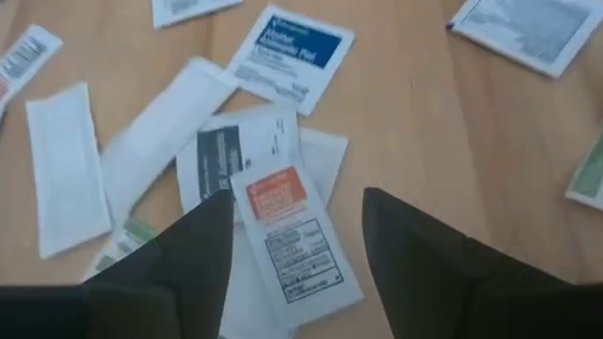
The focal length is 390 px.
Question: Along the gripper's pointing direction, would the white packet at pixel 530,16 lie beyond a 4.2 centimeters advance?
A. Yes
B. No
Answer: A

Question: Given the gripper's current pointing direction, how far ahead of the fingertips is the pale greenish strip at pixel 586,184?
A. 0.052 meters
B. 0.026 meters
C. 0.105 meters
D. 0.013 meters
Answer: B

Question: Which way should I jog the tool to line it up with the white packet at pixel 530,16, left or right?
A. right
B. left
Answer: A

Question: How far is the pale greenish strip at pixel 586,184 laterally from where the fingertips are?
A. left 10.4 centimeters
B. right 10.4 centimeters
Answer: B

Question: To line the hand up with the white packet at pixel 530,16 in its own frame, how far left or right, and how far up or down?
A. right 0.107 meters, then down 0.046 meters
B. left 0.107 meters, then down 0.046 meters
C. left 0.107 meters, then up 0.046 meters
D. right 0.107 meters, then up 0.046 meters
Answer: D

